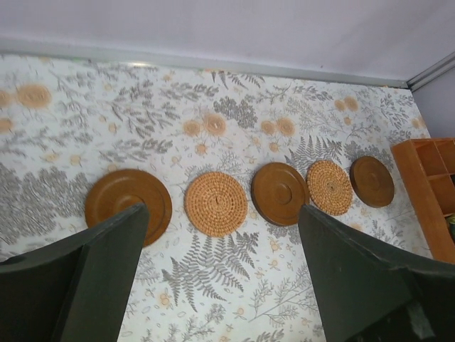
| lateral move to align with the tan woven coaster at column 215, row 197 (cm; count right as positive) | -1.6 |
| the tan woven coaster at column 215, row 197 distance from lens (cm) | 41.7 |
